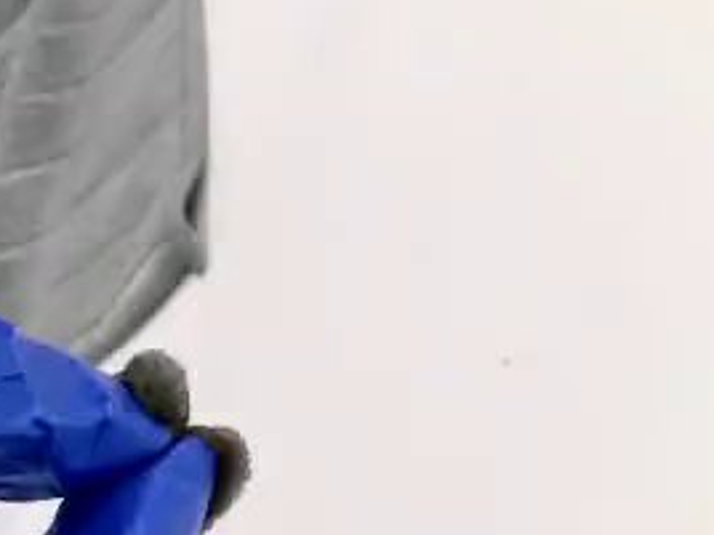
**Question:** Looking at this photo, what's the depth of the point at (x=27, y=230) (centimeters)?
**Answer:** around 31.3 cm

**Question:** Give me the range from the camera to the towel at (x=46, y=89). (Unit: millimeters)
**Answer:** around 336 mm

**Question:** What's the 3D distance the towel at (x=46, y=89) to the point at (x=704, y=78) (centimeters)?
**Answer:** around 21.0 cm

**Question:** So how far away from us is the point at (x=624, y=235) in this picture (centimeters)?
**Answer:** around 17.7 cm

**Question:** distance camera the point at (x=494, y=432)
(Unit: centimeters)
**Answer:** around 18.1 cm

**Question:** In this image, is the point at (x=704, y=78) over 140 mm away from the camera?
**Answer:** yes

